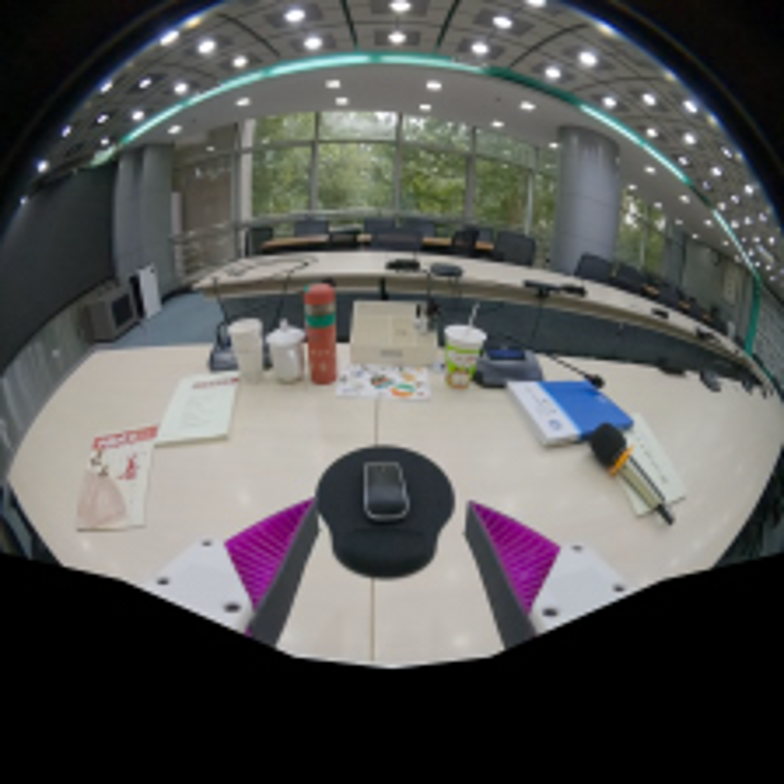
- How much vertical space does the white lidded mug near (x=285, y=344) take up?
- It's 4.6 inches tall.
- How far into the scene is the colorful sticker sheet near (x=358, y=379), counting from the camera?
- Maybe 28.6 inches.
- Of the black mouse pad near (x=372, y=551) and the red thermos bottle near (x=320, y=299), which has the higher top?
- The red thermos bottle is taller.
